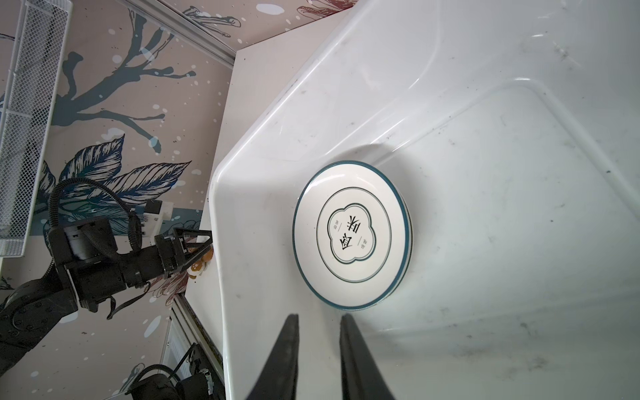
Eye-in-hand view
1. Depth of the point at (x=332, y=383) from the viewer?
0.291 m
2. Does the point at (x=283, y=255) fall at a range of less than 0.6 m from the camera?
yes
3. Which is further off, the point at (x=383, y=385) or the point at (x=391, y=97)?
the point at (x=391, y=97)
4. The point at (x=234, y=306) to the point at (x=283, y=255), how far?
0.103 m
